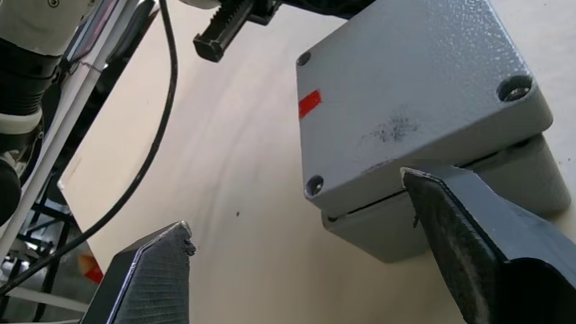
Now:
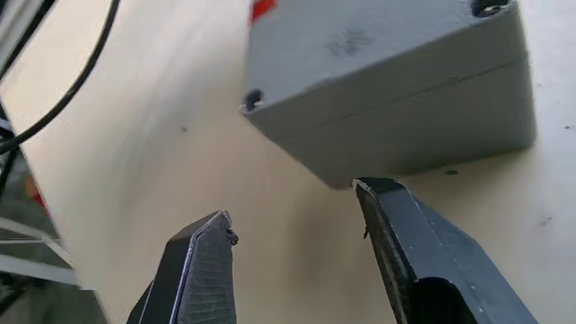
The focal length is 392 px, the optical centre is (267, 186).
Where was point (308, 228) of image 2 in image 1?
[365, 299]
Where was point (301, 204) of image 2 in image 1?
[355, 276]
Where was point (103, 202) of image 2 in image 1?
hidden
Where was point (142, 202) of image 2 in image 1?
[203, 281]
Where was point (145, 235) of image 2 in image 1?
[209, 313]
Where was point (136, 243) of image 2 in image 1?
[201, 321]
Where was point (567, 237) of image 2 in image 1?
out of view
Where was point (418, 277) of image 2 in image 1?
on the gripper
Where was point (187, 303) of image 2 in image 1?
on the gripper
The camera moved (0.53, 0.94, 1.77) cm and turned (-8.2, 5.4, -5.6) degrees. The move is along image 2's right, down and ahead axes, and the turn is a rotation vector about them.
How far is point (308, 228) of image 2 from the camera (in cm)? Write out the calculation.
Match in image 1: (365, 299)
Lens distortion: small
Corrected for the turn = (365, 299) rotated by (8.2, -5.4, 5.6) degrees = (316, 246)
Disparity in y = 246 - 228 = 18 px
Pixels from centre = 246 - 186 = 60 px
Depth = (focal length × move down - pixels from centre × move ahead) / disparity = (392 × 0.94 - 60 × 1.77) / 18 = (368.48 - 106.2) / 18 = 262.28 / 18 = 14.6 cm
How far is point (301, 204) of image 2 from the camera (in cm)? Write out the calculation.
Match in image 1: (355, 276)
Lens distortion: small
Corrected for the turn = (355, 276) rotated by (8.2, -5.4, 5.6) degrees = (309, 224)
Disparity in y = 224 - 204 = 20 px
Pixels from centre = 224 - 186 = 38 px
Depth = (focal length × move down - pixels from centre × move ahead) / disparity = (392 × 0.94 - 38 × 1.77) / 20 = (368.48 - 67.26) / 20 = 301.22 / 20 = 15.1 cm
